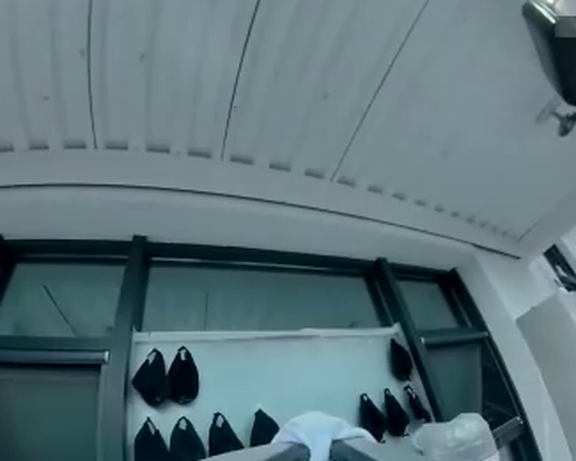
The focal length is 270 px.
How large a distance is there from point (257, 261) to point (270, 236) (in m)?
0.192

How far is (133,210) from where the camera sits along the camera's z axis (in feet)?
4.673

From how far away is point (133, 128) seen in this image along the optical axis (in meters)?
1.427

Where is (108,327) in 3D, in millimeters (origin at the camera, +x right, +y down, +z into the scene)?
(-982, 466, 1259)

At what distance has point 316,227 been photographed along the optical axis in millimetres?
1752

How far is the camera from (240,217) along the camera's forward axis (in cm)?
159.4

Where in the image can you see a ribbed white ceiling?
[202,16]

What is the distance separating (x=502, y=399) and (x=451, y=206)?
174.2 cm

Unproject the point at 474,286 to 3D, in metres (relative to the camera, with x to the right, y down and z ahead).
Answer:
(1.727, 0.442, 2.104)

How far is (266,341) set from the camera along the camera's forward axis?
136.7 cm

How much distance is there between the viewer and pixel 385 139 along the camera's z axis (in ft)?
5.630

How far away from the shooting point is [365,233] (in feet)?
6.078

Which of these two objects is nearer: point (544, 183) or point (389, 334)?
point (389, 334)

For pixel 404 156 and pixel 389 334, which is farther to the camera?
pixel 404 156

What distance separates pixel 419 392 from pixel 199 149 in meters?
1.987

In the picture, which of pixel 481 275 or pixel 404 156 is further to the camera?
pixel 481 275

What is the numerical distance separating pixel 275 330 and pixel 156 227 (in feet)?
3.043

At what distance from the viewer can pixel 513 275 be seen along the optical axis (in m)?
2.222
